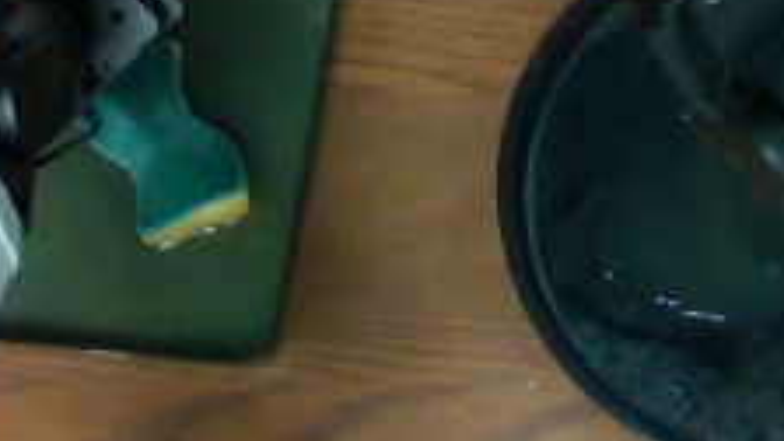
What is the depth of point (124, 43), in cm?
70.8
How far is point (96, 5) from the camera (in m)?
0.703
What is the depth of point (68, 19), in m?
0.675
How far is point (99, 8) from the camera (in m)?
0.703
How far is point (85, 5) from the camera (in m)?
0.702
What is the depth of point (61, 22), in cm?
66.4
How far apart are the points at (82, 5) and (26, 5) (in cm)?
5.4
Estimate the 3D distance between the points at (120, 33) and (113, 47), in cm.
0.7
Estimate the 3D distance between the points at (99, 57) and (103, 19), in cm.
1.7
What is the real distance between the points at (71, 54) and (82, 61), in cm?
1.7
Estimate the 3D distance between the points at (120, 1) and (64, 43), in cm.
5.4
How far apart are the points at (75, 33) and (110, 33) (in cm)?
3.2
